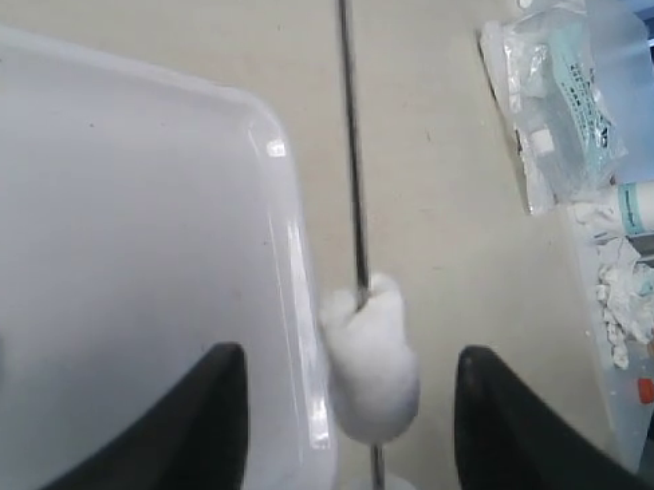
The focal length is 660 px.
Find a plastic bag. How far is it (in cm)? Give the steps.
Position in the image: (571, 145)
Opposite edges: (532, 14), (583, 199)
Apparent size = √((583 - 532)² + (199 - 14)²) = 192 px
Real size ≈ 22.2 cm
Distance = focal length · real size / apparent size = 660 · 22.2 / 192 = 76.3 cm
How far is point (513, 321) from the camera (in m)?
0.586
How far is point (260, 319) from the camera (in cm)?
29.7
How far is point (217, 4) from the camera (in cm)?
32.5
